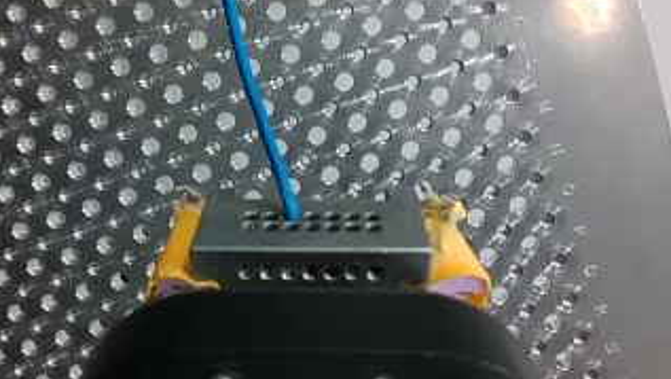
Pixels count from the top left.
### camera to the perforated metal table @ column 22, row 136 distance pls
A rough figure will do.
~32 cm

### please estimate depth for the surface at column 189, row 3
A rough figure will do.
~31 cm

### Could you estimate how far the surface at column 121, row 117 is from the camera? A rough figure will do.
~31 cm

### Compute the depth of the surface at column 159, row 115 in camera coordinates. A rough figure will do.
~31 cm

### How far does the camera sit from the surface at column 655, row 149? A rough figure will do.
~32 cm

